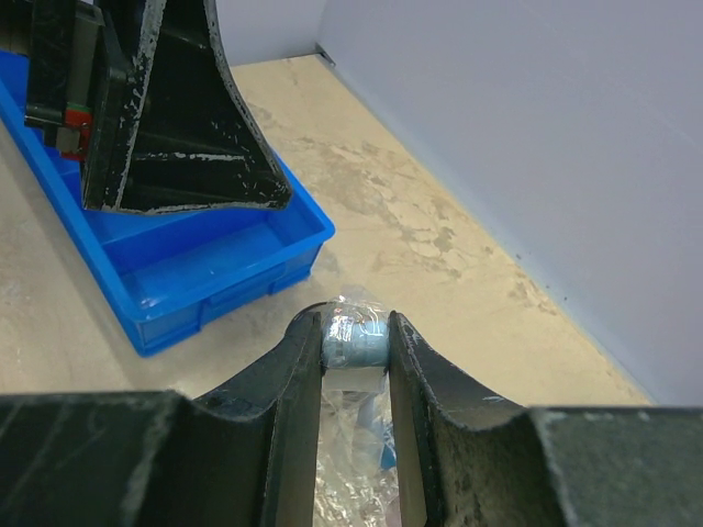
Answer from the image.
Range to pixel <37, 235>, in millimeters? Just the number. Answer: 403
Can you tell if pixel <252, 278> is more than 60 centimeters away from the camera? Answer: no
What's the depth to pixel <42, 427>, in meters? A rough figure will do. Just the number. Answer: 0.03
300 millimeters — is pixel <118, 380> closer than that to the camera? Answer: no
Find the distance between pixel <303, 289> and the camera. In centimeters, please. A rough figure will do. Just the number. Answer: 47
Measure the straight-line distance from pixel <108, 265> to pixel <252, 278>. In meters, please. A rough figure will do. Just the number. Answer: 0.11
